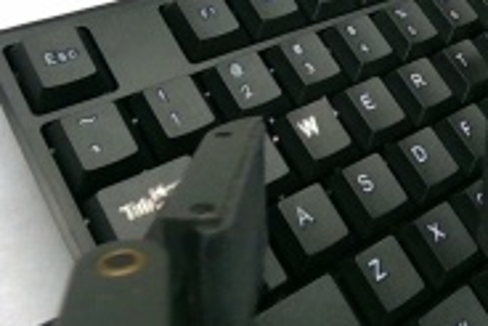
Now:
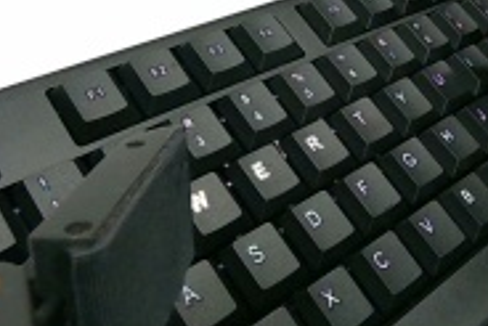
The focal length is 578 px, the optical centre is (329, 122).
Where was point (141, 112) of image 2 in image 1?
[250, 36]
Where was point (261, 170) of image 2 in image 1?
[368, 102]
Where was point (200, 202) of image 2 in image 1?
[311, 128]
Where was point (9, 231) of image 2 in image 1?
[131, 139]
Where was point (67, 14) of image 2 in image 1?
out of view
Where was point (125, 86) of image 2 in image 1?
[235, 8]
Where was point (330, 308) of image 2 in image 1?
[436, 242]
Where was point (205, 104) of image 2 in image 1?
[314, 32]
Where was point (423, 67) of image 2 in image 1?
out of view
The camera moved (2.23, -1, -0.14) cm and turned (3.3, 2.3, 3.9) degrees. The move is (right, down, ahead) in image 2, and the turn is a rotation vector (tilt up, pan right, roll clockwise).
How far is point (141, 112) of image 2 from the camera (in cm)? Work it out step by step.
In image 1: (250, 36)
Lens distortion: small
Corrected for the turn = (250, 36) rotated by (-3.3, -2.3, -3.9) degrees = (222, 76)
Parallax in x = 222 − 141 = 81 px
Pixels from centre = 222 − 329 = -107 px
Depth = (focal length × move right − pixels from centre × move ahead) ÷ parallax = (578 × 2.23 − (-107) × (-0.14)) ÷ 81 = (1288.94 − 14.98) ÷ 81 = 1273.96 ÷ 81 = 15.7 cm
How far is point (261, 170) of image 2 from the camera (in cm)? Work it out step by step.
In image 1: (368, 102)
Lens distortion: small
Corrected for the turn = (368, 102) rotated by (-3.3, -2.3, -3.9) degrees = (344, 133)
Parallax in x = 344 − 261 = 83 px
Pixels from centre = 344 − 329 = 15 px
Depth = (focal length × move right − pixels from centre × move ahead) ÷ parallax = (578 × 2.23 − 15 × (-0.14)) ÷ 83 = (1288.94 − (-2.1)) ÷ 83 = 1291.04 ÷ 83 = 15.6 cm
